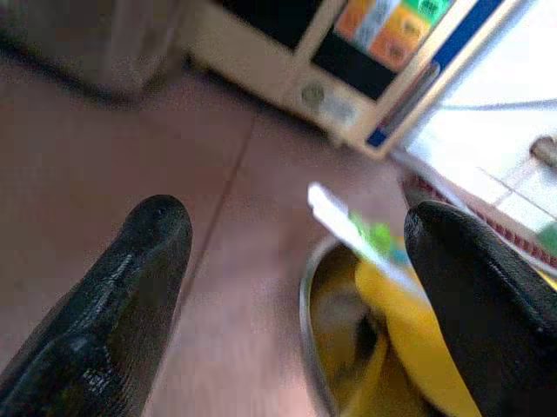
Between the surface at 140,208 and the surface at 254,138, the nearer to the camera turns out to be the surface at 140,208.
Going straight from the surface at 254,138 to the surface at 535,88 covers 16.0 in.
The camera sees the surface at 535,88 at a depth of 18.1 in.
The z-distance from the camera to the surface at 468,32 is 11.0 in.
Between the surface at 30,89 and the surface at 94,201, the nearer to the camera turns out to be the surface at 94,201.
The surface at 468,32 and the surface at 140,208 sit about 11.9 in from each other.
